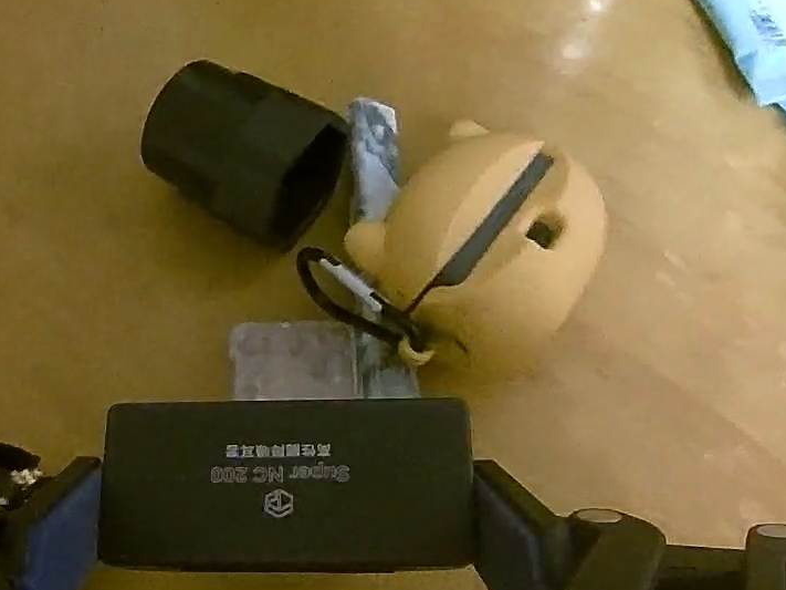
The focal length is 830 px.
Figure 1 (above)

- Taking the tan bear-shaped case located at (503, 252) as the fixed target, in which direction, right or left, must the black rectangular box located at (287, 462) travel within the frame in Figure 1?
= right
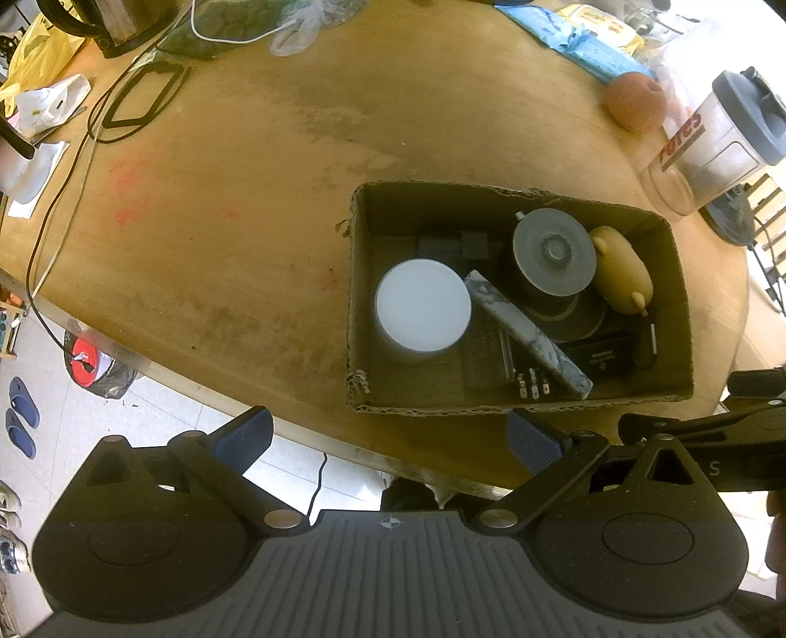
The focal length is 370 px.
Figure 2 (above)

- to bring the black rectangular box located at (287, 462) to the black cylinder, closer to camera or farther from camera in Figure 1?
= farther
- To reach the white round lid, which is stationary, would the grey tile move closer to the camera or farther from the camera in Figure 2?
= closer
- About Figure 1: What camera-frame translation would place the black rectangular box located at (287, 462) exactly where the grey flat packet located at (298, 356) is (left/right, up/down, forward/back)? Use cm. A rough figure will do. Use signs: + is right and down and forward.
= (0, -1, 8)
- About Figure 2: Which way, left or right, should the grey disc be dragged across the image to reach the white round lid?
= left
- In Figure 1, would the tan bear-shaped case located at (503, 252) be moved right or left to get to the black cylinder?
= left
